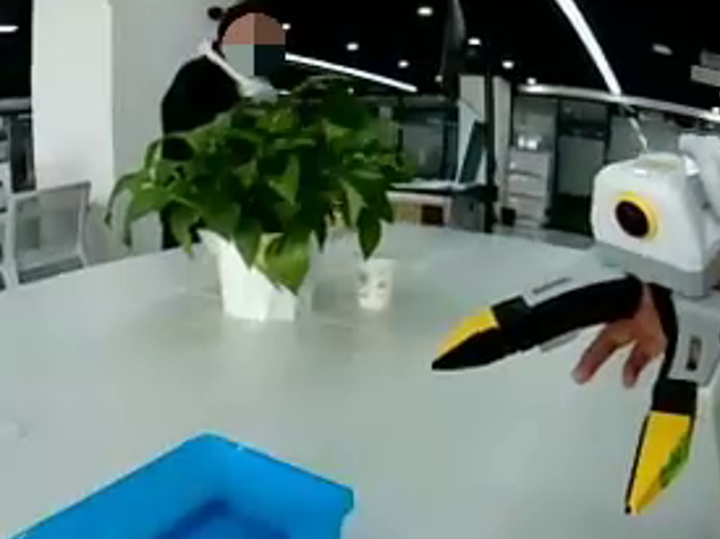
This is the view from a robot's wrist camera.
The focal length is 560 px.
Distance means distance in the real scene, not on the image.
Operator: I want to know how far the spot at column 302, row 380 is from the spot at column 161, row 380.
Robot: About 0.152 meters.
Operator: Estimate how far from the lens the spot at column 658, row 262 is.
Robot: About 0.273 meters.
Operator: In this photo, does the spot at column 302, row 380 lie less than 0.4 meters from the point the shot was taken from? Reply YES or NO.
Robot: NO.
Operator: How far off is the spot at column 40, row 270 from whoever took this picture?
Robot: About 2.280 meters.
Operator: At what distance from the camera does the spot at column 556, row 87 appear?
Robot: About 5.802 meters.
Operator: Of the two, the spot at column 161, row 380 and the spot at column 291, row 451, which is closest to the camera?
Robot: The spot at column 291, row 451.
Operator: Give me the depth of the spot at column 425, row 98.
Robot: About 5.886 meters.
